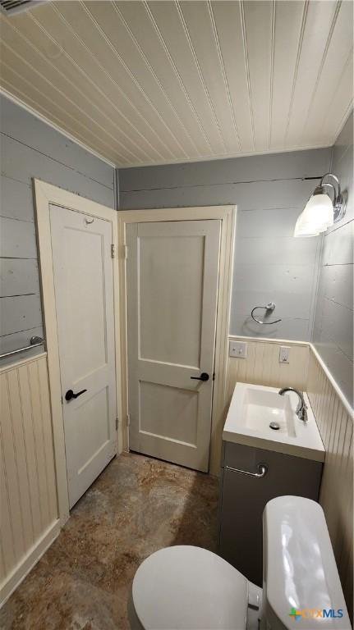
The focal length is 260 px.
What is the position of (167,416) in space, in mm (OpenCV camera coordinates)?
(-81, 833, 2156)

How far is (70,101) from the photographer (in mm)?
1172

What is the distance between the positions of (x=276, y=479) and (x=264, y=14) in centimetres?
178

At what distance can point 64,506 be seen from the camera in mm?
1650

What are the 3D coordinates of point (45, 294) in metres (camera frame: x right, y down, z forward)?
(-0.69, -0.11, 1.38)

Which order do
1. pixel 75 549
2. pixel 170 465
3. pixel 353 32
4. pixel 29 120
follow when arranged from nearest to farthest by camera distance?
pixel 353 32
pixel 29 120
pixel 75 549
pixel 170 465

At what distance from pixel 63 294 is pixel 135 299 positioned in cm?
61

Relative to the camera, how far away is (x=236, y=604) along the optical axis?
2.96 ft

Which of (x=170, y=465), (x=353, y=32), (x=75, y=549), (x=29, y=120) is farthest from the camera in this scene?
(x=170, y=465)

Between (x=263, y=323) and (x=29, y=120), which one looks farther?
(x=263, y=323)

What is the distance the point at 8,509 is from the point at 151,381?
1.12 meters

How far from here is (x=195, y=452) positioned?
2098 millimetres

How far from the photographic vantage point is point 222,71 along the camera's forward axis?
0.97 metres

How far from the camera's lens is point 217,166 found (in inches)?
68.6

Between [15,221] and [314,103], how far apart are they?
4.70 feet

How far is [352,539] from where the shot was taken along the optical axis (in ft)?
2.54

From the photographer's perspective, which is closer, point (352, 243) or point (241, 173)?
point (352, 243)

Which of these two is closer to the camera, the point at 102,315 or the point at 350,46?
the point at 350,46

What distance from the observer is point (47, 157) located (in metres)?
1.36

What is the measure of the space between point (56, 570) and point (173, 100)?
241cm

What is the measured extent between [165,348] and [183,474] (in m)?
1.03

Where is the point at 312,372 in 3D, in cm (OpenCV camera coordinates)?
(83, 35, 160)

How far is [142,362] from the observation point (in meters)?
2.12
